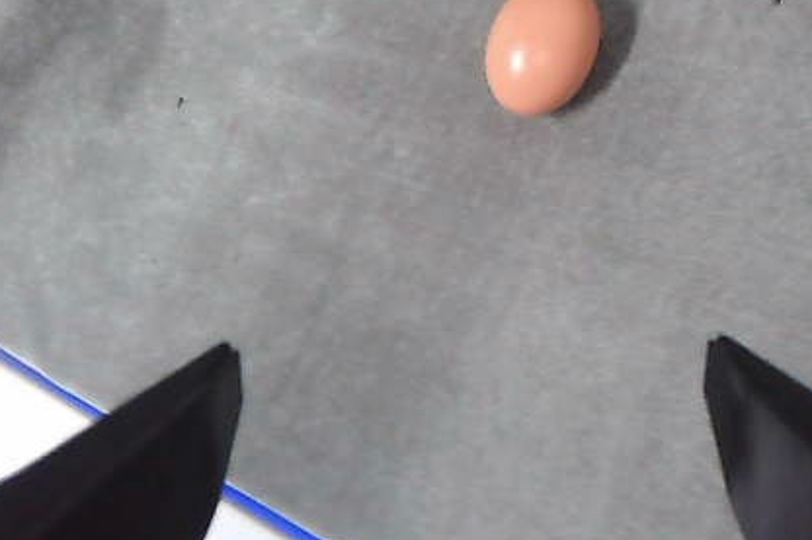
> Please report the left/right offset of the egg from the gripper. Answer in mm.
27 millimeters to the right.
